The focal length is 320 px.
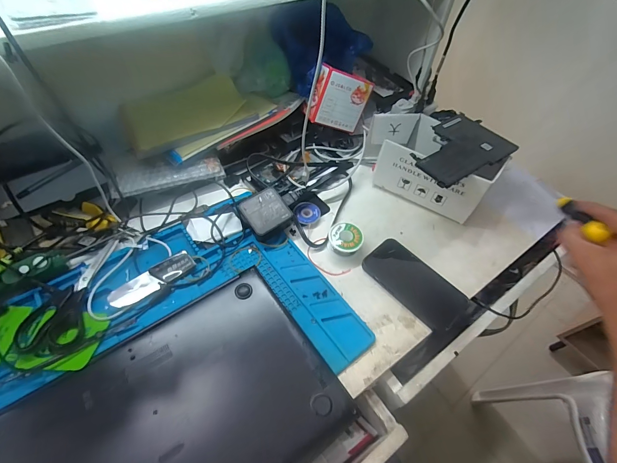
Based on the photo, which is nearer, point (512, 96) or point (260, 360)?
point (260, 360)

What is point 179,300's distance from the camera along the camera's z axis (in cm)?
42.5

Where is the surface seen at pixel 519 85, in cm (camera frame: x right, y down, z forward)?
(81.3, -56.1, 121.7)

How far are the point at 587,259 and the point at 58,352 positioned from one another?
606 millimetres

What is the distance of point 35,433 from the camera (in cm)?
32.0

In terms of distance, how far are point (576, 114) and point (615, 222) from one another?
1079 mm

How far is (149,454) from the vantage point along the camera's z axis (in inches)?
12.41

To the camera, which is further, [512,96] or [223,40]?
[512,96]

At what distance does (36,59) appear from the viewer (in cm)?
37.7

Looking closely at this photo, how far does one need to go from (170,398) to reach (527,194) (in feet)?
2.127

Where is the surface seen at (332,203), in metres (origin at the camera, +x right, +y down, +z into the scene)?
(0.042, -0.049, 0.557)

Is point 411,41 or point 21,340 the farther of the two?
point 411,41

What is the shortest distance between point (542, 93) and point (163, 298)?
143.3cm

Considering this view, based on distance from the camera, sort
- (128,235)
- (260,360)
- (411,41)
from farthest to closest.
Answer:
(411,41), (128,235), (260,360)

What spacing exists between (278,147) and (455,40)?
42.74 inches

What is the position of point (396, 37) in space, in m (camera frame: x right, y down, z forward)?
(0.207, -0.457, 0.744)

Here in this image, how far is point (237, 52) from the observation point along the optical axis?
0.546m

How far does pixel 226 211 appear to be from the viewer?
20.11 inches

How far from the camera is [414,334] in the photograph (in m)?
0.424

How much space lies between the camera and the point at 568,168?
121.1cm

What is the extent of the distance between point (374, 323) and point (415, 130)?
1.214 feet

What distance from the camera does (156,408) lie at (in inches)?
13.27

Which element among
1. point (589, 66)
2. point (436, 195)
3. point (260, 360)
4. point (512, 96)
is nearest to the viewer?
point (260, 360)
